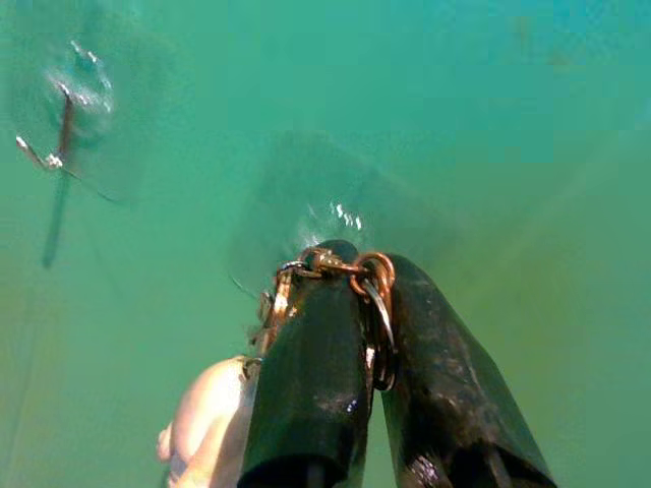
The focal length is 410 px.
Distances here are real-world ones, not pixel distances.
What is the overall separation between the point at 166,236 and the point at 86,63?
7.0 centimetres

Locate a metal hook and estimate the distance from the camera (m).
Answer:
[67, 124], 0.162 m

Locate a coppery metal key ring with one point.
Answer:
(372,276)

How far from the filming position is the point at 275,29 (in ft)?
0.40

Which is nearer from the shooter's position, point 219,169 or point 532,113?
point 532,113

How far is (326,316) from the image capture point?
70 mm

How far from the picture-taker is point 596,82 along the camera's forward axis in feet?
0.31

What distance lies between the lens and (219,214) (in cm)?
14.8

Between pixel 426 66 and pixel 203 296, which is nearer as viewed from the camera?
pixel 426 66

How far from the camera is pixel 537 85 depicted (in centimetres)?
10.0

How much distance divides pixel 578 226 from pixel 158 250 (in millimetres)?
146

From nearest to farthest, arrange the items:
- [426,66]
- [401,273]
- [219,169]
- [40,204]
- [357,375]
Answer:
[357,375] → [401,273] → [426,66] → [219,169] → [40,204]

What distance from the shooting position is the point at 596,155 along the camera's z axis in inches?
3.91

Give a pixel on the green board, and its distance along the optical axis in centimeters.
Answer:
[488,132], 10.7 centimeters

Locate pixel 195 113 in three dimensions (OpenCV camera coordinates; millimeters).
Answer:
(-44, -43, 140)

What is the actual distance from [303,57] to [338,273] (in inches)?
2.68

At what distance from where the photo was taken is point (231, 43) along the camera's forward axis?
128 millimetres

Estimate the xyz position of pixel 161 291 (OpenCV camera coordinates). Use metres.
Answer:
(-0.068, 0.022, 0.170)

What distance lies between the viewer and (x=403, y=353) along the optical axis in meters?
0.07

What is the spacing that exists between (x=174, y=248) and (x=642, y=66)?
15.4 centimetres
